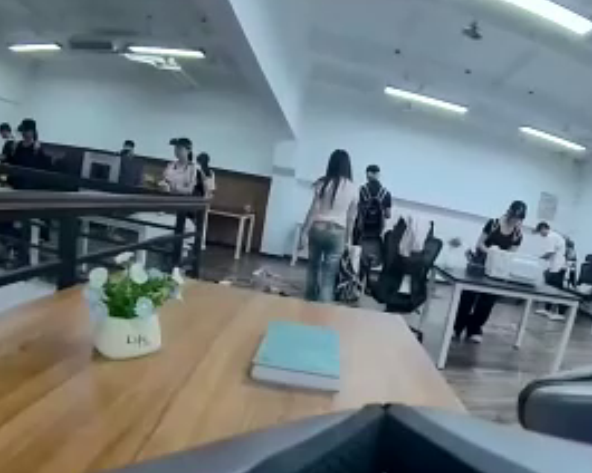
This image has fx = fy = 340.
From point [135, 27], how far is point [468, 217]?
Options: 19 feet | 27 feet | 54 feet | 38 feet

19 feet

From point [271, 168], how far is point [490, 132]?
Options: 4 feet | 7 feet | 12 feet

12 feet

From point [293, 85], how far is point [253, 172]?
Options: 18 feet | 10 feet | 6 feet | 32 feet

6 feet

